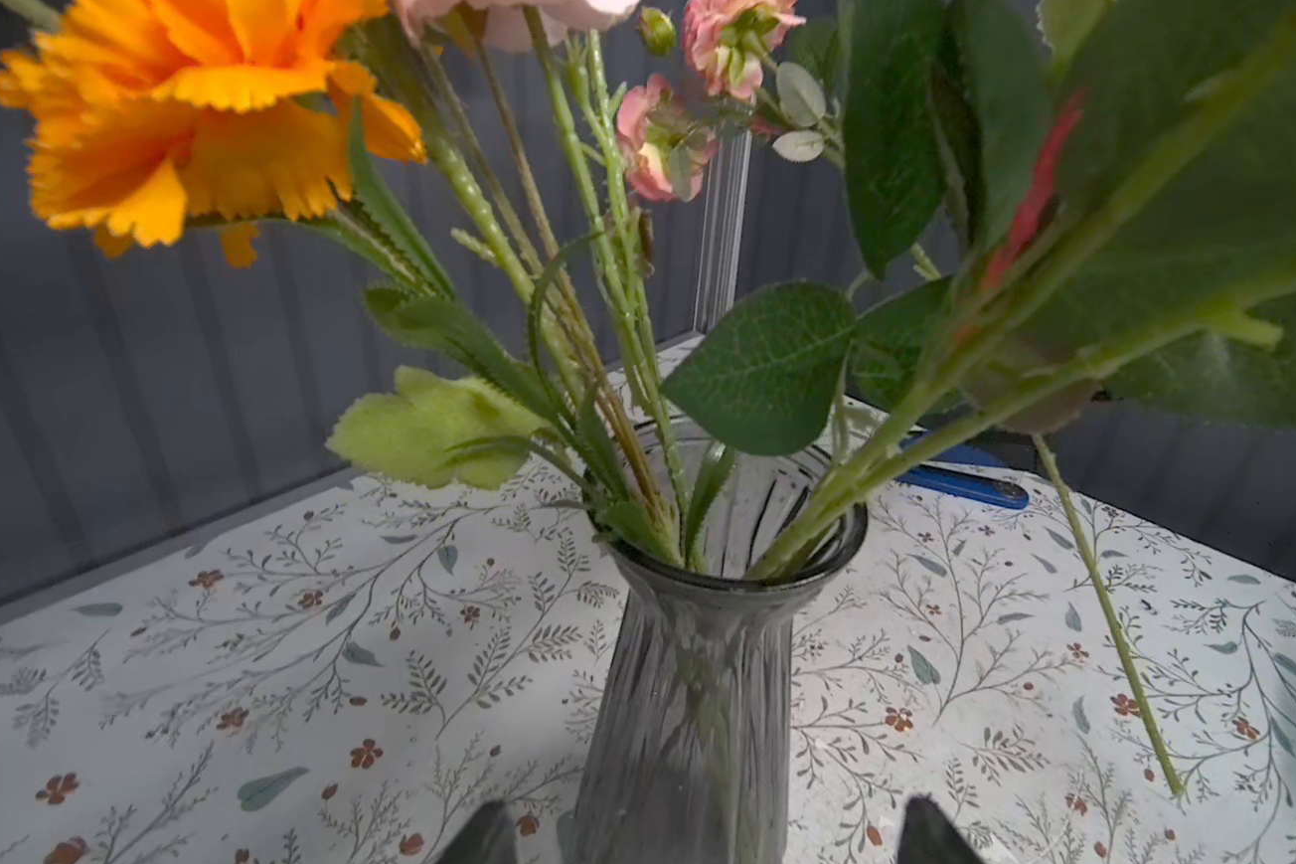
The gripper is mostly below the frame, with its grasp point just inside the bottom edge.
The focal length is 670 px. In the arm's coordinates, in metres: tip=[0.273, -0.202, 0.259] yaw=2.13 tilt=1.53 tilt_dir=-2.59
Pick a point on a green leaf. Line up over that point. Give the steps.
Green leaf: at (758, 384)
Going straight down, the gripper lands: below the picture
Offset right in the picture ≈ 0.008 m
Offset up in the picture ≈ 0.062 m
Picture right, in the arm's axes = (cos(yaw), sin(yaw)) = (cos(2.13), sin(2.13)) = (-0.531, 0.848)
Picture up, in the arm's axes = (-sin(yaw), cos(yaw)) = (-0.848, -0.531)
Move = offset right × picture right + offset up × picture up = 0.008 × (-0.531, 0.848) + 0.062 × (-0.848, -0.531) = (-0.057, -0.026) m
Target = tip + move = (0.273, -0.202) + (-0.057, -0.026) = (0.216, -0.228) m
Length of the move = √((-0.057)² + (-0.026)²) = 0.063 m
Lined up already (within 0.02 m)? 0.063 ≥ 0.02, so no
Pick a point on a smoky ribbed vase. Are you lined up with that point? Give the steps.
Smoky ribbed vase: at (686, 769)
Going straight down, the gripper lands: below the picture
Offset right in the picture ≈ 0.005 m
Offset up in the picture ≈ 0.110 m
Picture right, in the arm's axes = (cos(yaw), sin(yaw)) = (cos(2.13), sin(2.13)) = (-0.531, 0.848)
Picture up, in the arm's axes = (-sin(yaw), cos(yaw)) = (-0.848, -0.531)
Move = offset right × picture right + offset up × picture up = 0.005 × (-0.531, 0.848) + 0.110 × (-0.848, -0.531) = (-0.096, -0.054) m
Target = tip + move = (0.273, -0.202) + (-0.096, -0.054) = (0.177, -0.256) m
Length of the move = √((-0.096)² + (-0.054)²) = 0.110 m
Lined up (within 0.02 m)? 0.110 ≥ 0.02, so no
